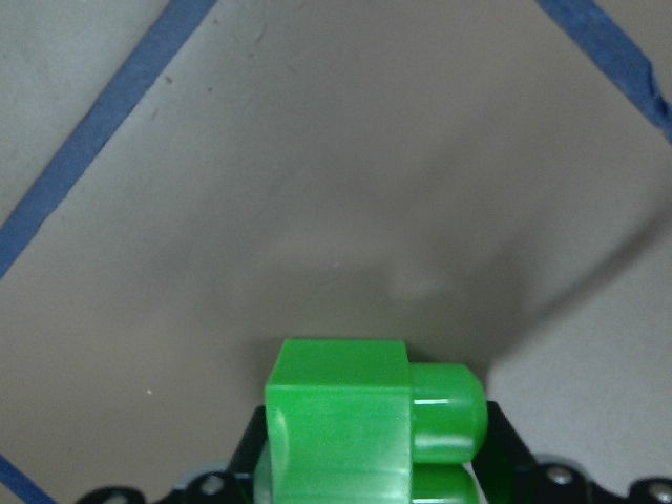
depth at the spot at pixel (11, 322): 6.6 inches
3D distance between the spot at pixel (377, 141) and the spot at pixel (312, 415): 3.0 inches
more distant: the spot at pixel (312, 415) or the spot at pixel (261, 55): the spot at pixel (261, 55)
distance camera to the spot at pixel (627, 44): 5.0 inches
